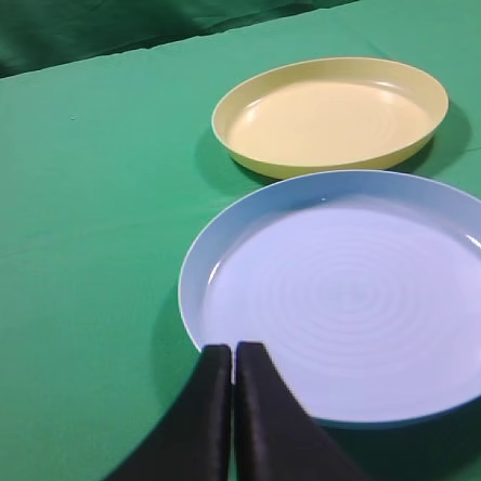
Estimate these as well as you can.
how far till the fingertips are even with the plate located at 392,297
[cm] ~17.7 cm.
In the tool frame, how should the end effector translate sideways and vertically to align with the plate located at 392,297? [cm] Right: 9.4 cm; down: 6.8 cm.
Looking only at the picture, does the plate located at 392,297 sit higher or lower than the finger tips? Higher.
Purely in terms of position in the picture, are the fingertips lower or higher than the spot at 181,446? Higher.
